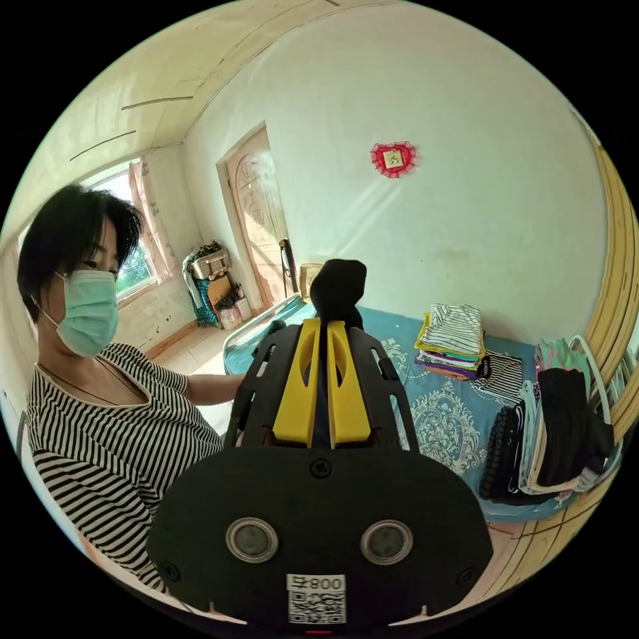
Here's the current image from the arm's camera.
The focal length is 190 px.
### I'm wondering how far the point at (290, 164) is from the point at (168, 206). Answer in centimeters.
230.2

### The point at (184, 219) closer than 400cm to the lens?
Yes

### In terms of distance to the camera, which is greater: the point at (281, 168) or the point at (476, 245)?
point at (281, 168)

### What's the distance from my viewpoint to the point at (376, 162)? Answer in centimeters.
76.5

